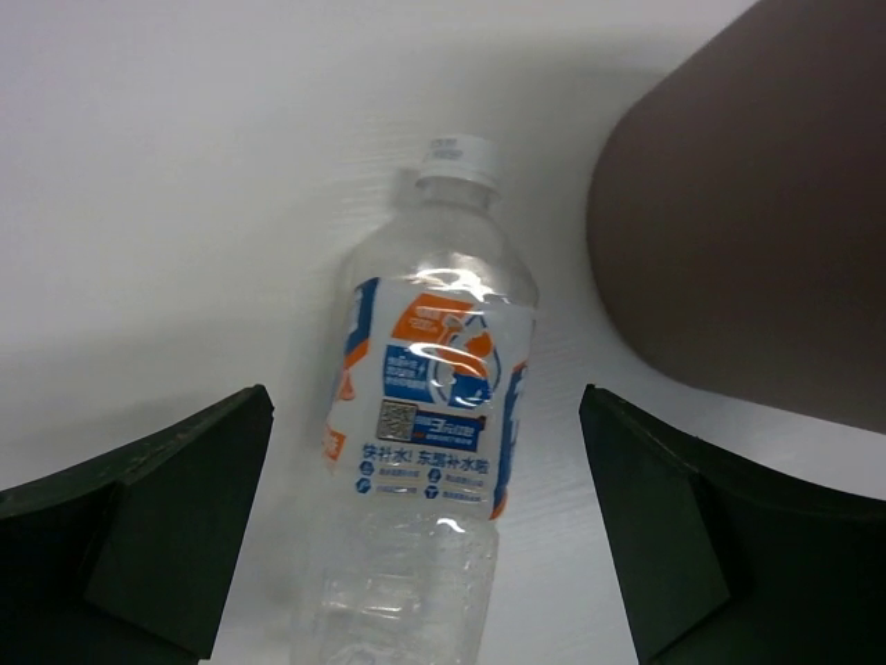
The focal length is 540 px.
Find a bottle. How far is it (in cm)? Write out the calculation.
Position in the image: (420, 437)
Edges: (335, 392), (517, 421)
Size in the image = sqrt((517 - 335)^2 + (421 - 392)^2) = 184 px
True size: about 6.4 cm
Distance = focal length * true size / size in the image = 540 * 6.4 / 184 = 18.8 cm
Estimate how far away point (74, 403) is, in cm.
20.0
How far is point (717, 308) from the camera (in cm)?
17.7
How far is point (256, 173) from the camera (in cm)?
21.6
